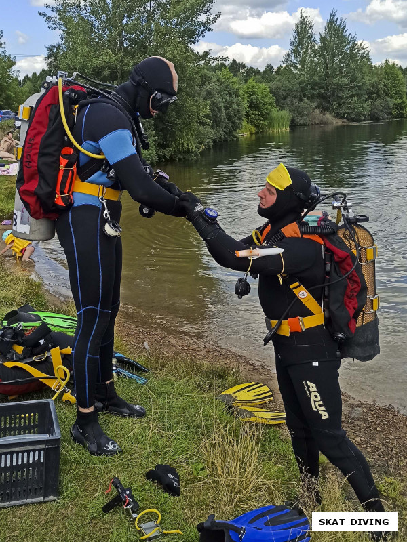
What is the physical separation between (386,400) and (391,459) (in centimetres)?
102

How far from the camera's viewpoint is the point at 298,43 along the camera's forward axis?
76.9 metres

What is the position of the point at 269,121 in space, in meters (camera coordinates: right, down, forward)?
(6.50, -14.70, 51.22)

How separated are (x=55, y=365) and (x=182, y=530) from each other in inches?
66.3

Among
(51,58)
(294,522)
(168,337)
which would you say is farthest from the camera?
(51,58)

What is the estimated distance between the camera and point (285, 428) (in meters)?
4.09

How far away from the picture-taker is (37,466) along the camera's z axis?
276cm

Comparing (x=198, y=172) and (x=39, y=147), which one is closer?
(x=39, y=147)

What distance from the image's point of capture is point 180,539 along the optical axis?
2.61 m

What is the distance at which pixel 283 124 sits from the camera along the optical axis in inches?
2052

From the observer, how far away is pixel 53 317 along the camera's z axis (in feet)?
16.7

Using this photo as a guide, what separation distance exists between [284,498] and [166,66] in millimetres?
2658

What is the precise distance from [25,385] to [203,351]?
8.16ft

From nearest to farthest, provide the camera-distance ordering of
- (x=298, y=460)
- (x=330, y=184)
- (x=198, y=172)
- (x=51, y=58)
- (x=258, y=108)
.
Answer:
(x=298, y=460), (x=330, y=184), (x=198, y=172), (x=51, y=58), (x=258, y=108)

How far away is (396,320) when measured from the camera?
679 cm

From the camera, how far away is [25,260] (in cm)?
977

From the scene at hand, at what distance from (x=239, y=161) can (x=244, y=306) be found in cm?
1990

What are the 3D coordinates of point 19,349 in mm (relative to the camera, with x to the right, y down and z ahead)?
(-1385, 594, 3920)

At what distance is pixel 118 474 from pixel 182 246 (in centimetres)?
783

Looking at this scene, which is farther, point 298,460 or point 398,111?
point 398,111

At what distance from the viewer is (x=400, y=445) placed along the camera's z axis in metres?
4.05

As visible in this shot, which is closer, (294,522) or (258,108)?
(294,522)

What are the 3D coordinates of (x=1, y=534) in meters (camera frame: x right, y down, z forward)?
(-0.99, 1.29, 2.55)
